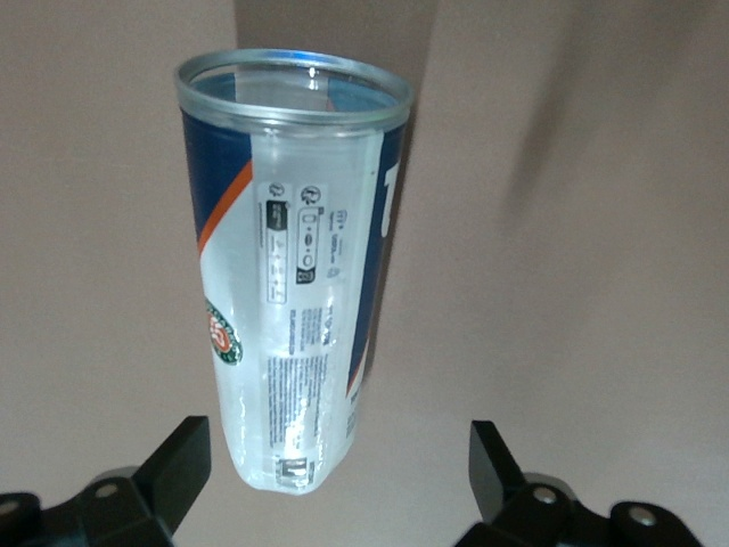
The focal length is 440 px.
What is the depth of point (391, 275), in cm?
23.3
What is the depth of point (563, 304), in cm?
23.5
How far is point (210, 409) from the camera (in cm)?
31.8
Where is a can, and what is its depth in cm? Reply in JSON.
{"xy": [294, 131], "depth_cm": 11.7}
